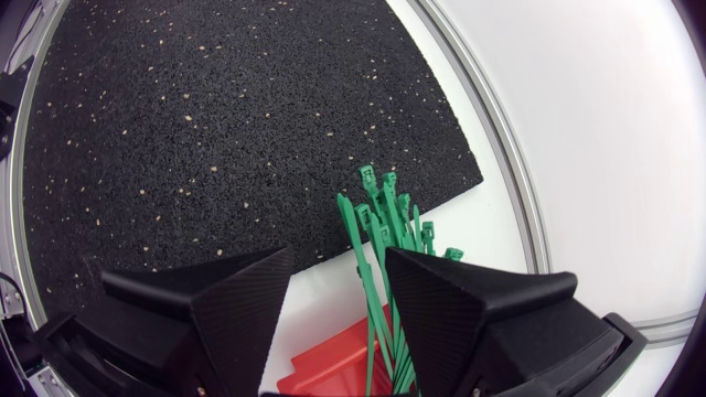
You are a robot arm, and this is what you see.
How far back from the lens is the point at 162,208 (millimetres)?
175

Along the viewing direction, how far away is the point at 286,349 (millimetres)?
194

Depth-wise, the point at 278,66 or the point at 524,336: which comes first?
point at 524,336

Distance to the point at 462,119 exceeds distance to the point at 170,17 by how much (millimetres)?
142

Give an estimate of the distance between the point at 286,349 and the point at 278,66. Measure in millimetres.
285

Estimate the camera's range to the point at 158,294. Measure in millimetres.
44

